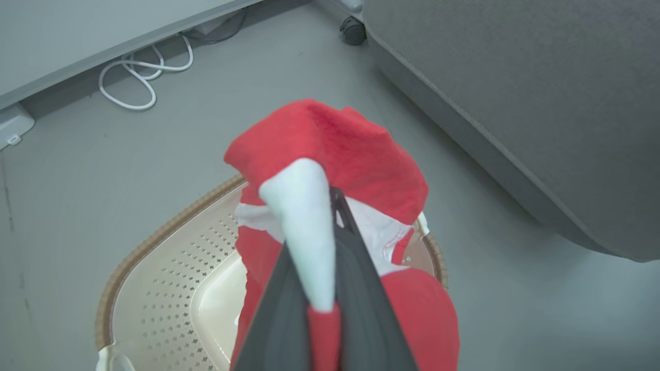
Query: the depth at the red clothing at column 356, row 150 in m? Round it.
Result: 0.10 m
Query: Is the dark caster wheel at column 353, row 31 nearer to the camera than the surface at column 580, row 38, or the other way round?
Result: the surface at column 580, row 38
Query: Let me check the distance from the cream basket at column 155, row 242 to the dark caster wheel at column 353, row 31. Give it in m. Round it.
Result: 0.57 m
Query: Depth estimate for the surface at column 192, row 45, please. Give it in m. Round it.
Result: 0.56 m
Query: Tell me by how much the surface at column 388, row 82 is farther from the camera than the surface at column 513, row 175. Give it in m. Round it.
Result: 0.19 m
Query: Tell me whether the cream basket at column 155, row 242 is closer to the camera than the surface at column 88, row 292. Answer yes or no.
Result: yes
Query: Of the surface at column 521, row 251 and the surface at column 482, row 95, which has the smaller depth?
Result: the surface at column 482, row 95
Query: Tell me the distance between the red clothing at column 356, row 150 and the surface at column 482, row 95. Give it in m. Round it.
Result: 0.32 m
